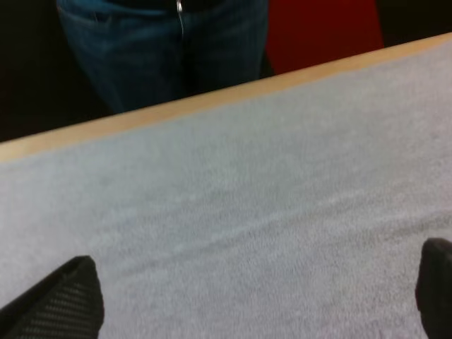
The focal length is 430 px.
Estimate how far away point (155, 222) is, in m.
0.558
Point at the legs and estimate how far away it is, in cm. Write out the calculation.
Location: (163, 49)
Edge pixels: (75, 56), (263, 56)
Span in pixels = 263 - 75 = 188 px
Physical span ~ 32.3 cm
Depth = focal length * physical span / span in pixels = 430 * 32.3 / 188 = 73.9 cm
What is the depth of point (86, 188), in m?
0.593
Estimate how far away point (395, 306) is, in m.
0.464
